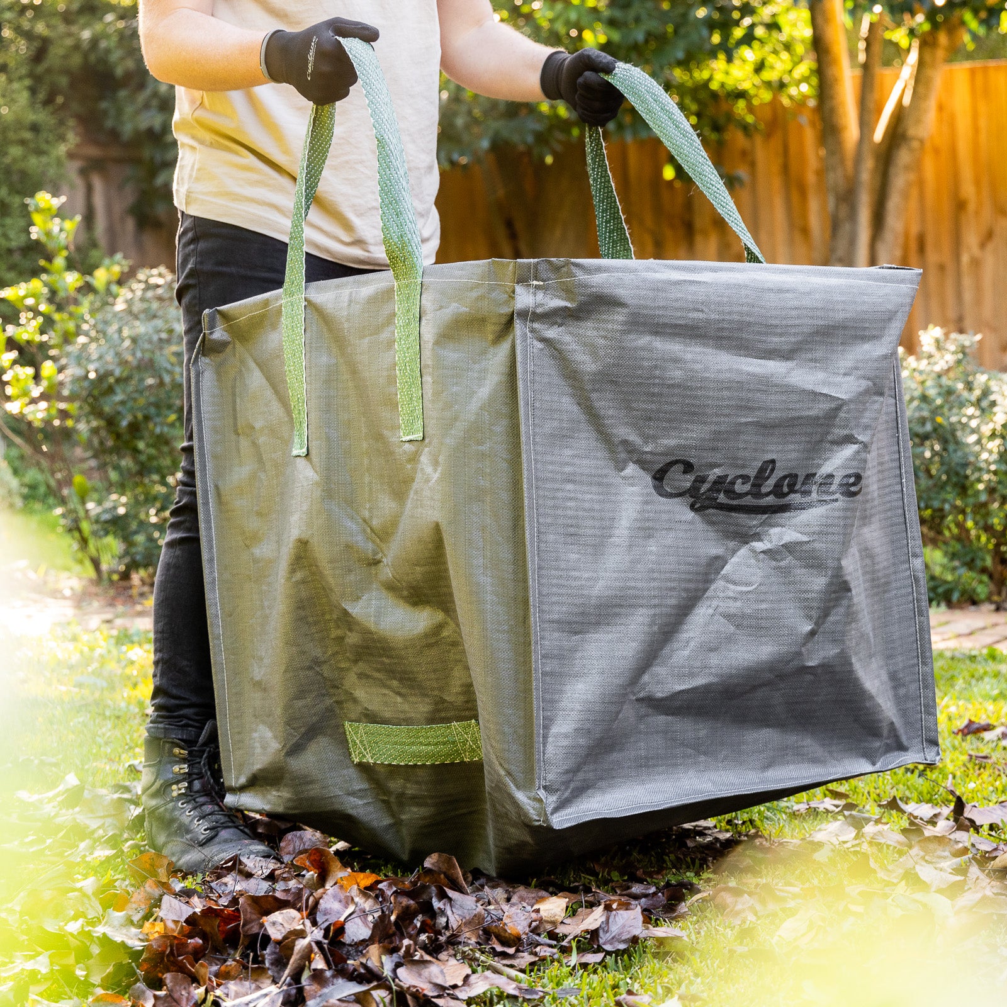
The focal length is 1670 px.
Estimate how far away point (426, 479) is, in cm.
201.6
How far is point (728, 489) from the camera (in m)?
2.026
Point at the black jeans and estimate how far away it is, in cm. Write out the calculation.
Position in the image: (179, 564)
Edge pixels: (167, 737), (231, 226)
Span in pixels = √((231 − 167)² + (737 − 226)²) = 515 px
Physical span ≈ 75.1 cm
Distance from the camera = focal length × physical span / span in pixels = 1670 × 75.1 / 515 = 243.5 cm
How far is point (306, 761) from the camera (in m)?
2.203
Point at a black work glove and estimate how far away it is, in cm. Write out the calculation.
Position in the image: (316, 58)
Edge pixels: (268, 73), (377, 40)
Span in pixels = √((377 − 268)² + (73 − 40)²) = 114 px
Physical span ≈ 14.3 cm
Distance from the camera = focal length × physical span / span in pixels = 1670 × 14.3 / 114 = 209.5 cm
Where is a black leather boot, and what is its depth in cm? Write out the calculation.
Position in the image: (191, 805)
Edge pixels: (161, 738), (218, 863)
Span in pixels = √((218 − 161)² + (863 − 738)²) = 137 px
Physical span ≈ 19.6 cm
Distance from the camera = focal length × physical span / span in pixels = 1670 × 19.6 / 137 = 238.9 cm
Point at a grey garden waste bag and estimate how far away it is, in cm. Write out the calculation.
Position in the image: (555, 535)
Edge pixels: (204, 541), (911, 523)
Span in pixels = √((911 − 204)² + (541 − 523)²) = 707 px
Physical span ≈ 86.8 cm
Distance from the camera = focal length × physical span / span in pixels = 1670 × 86.8 / 707 = 205.0 cm
